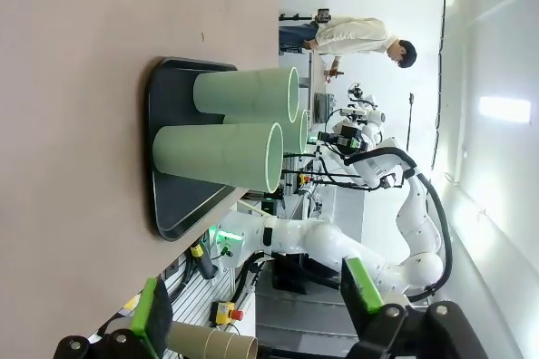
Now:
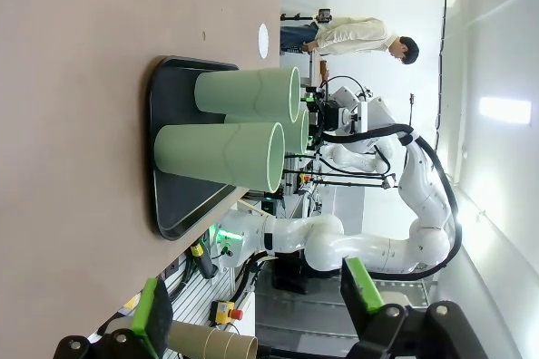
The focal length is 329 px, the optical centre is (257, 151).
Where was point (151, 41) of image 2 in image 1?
[149, 42]
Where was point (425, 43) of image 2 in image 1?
[424, 43]
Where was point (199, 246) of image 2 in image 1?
[198, 246]
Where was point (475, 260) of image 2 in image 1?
[475, 259]
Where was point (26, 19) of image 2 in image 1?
[25, 21]
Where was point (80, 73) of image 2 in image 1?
[78, 75]
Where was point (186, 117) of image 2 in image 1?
[185, 118]
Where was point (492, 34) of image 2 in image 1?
[491, 34]
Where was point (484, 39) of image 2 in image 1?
[483, 38]
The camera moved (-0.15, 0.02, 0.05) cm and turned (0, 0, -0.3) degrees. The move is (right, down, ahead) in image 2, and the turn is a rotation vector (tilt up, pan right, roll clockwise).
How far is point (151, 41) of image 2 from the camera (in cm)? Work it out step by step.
Same point in image 1: (149, 42)
Lens distortion: too large to triangulate
Estimated depth ~ 37.6 cm
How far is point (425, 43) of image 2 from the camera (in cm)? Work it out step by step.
Same point in image 1: (424, 43)
Lens distortion: too large to triangulate
Estimated depth ~ 304.1 cm
